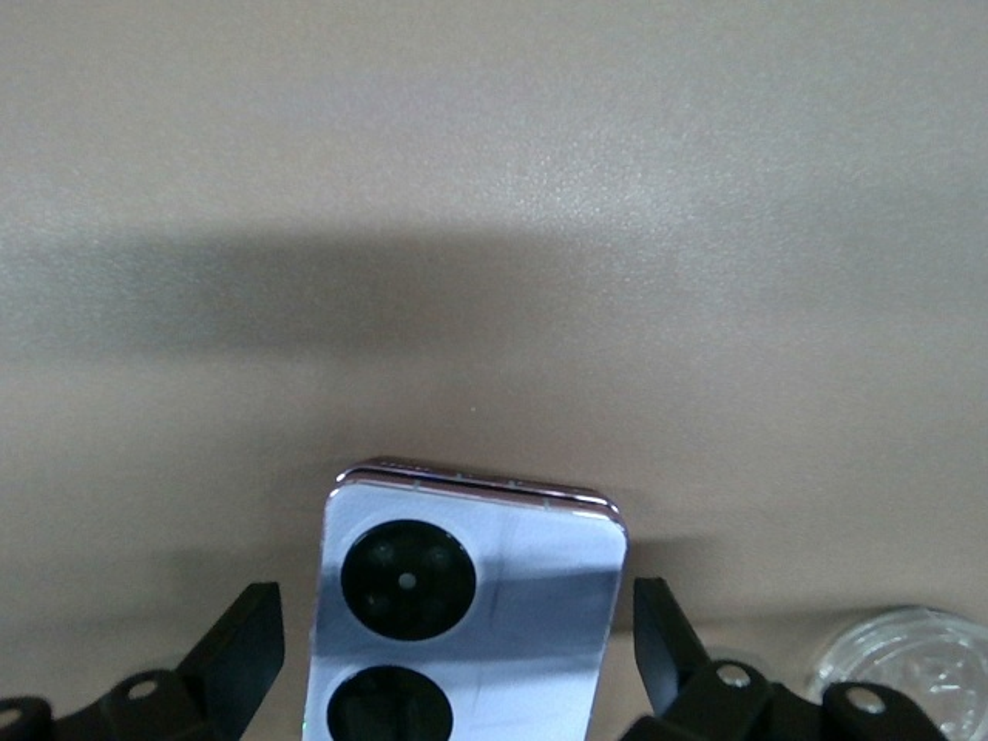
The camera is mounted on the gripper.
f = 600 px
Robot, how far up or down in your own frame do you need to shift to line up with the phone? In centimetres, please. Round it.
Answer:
It's 1 centimetre up.
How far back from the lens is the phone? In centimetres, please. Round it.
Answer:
Maybe 15 centimetres.
